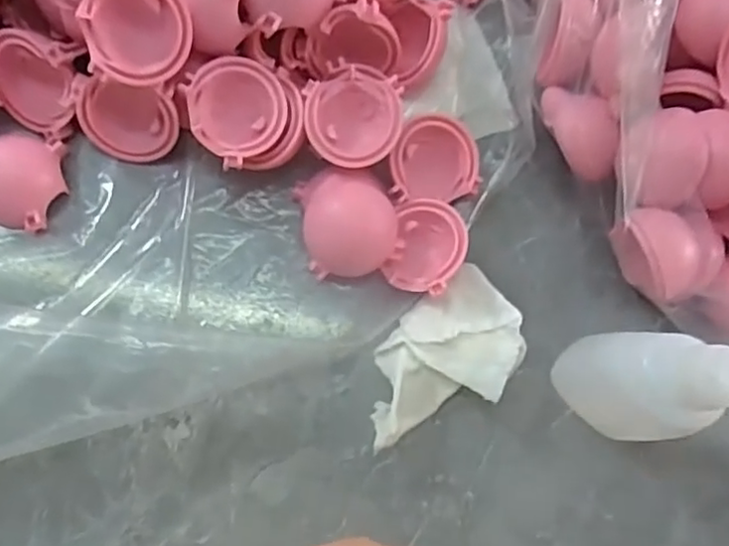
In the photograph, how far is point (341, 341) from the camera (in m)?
0.204

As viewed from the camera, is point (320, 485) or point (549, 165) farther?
point (549, 165)

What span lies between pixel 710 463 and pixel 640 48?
13.3cm

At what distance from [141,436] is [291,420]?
0.151 ft

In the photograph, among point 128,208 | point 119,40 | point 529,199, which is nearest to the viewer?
point 119,40

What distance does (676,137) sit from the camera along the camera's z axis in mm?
191

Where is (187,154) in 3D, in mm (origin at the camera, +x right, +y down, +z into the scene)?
(-59, -38, 210)

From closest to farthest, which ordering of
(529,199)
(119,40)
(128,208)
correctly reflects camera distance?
1. (119,40)
2. (128,208)
3. (529,199)

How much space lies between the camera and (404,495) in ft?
0.642

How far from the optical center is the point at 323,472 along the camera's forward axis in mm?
194

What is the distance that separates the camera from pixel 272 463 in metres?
0.192

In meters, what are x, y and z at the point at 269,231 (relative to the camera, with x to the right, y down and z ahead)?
(-0.031, -0.013, 0.208)

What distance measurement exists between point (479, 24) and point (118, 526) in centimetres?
20.6

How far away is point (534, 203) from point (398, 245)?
0.056 m

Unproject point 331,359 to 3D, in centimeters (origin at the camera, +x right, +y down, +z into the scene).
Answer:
(-1.1, 2.8, 20.2)

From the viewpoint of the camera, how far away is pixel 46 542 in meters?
0.177

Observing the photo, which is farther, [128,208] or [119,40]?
[128,208]

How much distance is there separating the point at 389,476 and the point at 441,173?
10.0 cm

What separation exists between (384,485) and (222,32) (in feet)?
0.477

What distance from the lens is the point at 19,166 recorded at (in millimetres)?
195

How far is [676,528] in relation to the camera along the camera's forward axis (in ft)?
0.675

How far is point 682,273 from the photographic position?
0.641 ft
